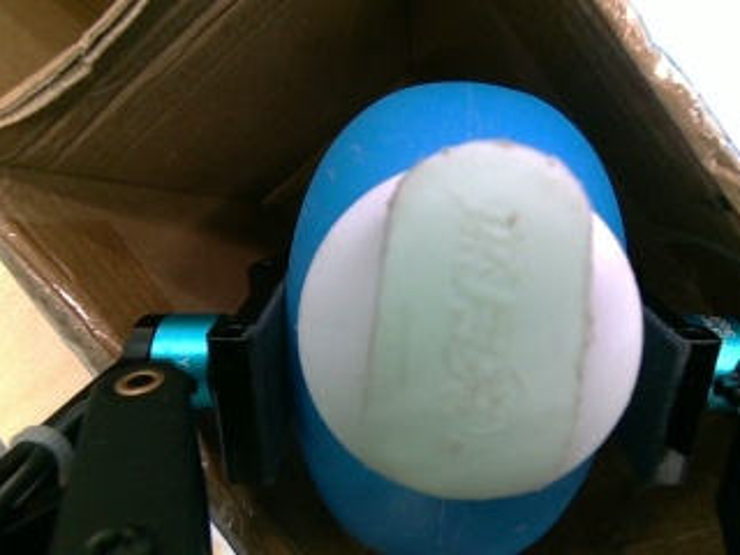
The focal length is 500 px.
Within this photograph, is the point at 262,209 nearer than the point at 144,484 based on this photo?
No

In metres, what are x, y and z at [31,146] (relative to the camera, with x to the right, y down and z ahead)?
(-0.058, -0.022, 0.088)

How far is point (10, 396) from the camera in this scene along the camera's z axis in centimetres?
28.1

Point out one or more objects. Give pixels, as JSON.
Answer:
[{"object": "box", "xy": [139, 128]}]

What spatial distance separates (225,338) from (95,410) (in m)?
0.019

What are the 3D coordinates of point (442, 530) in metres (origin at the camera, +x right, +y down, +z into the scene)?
(0.012, 0.041, 0.080)

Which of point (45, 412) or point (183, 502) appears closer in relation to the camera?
point (183, 502)

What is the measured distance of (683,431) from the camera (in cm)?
7.7

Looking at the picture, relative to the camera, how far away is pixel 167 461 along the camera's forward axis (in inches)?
2.28

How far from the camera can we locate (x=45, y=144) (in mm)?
91

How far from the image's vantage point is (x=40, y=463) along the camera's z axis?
2.63 inches

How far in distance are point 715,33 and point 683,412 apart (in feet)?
0.716

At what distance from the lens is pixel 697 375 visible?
74mm

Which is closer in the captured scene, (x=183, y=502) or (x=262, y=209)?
(x=183, y=502)

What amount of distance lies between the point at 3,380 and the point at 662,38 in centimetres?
37.5

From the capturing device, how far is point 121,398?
67mm

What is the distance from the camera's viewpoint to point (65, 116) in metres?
0.087

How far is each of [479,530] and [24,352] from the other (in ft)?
0.934
